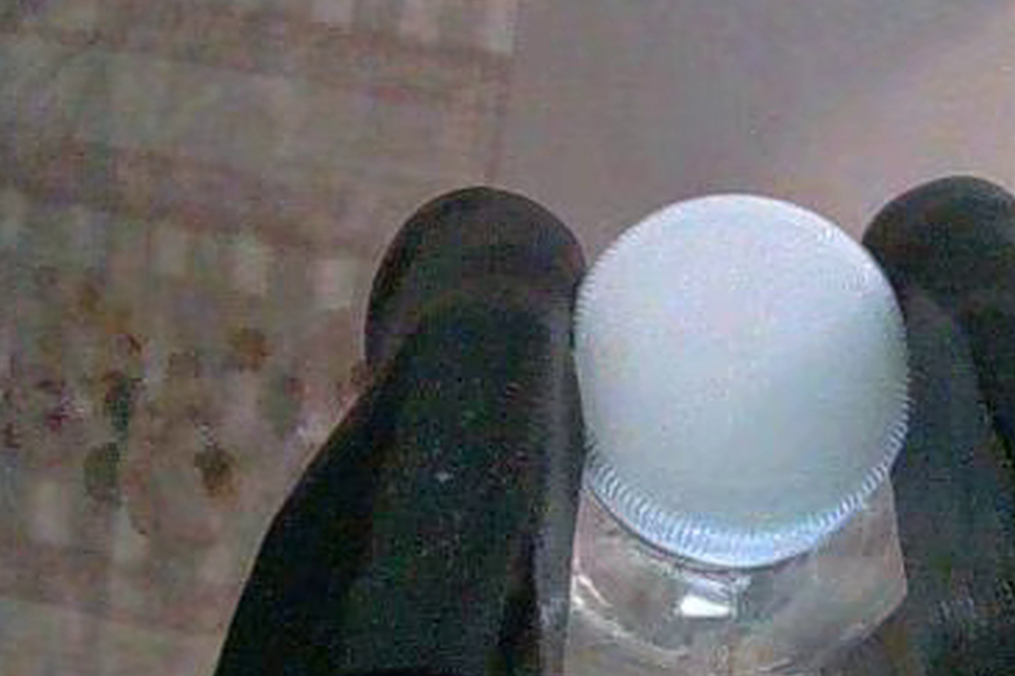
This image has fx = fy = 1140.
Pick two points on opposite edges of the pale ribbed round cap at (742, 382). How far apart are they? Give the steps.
Real size ≈ 3.0 cm
Endpoints: (730, 195), (754, 564)
Size in the image = √((754 − 730)² + (564 − 195)²) = 370 px
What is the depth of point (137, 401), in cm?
70.0
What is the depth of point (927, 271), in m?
0.086
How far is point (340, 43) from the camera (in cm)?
67.2
